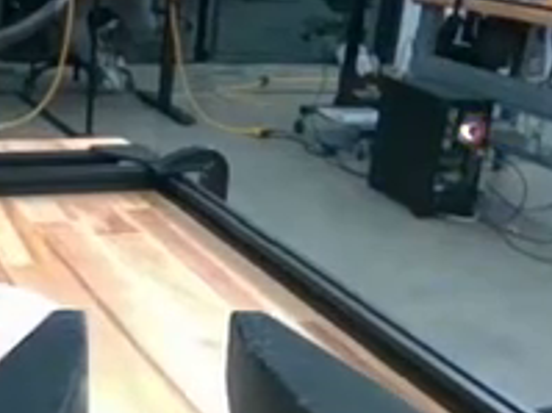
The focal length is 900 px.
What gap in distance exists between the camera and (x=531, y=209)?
367.2 cm

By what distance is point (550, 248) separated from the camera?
10.828 ft

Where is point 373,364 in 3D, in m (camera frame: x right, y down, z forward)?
(0.054, 0.093, 0.554)

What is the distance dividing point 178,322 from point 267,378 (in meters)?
0.49

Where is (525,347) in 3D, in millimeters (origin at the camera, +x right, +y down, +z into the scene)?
(629, 369, 2538)

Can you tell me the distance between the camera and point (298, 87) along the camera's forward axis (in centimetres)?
495.1

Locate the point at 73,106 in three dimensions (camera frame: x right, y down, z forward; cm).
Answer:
(-86.0, -42.4, 377.2)

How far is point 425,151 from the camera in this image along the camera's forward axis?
3.40 metres

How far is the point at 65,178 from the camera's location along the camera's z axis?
2.552ft

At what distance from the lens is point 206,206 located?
29.79 inches

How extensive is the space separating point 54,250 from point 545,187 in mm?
3391

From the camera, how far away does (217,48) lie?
4.95 meters

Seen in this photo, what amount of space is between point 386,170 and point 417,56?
1.590 feet

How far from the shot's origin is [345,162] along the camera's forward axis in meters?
3.97

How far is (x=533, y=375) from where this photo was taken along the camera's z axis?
7.902ft
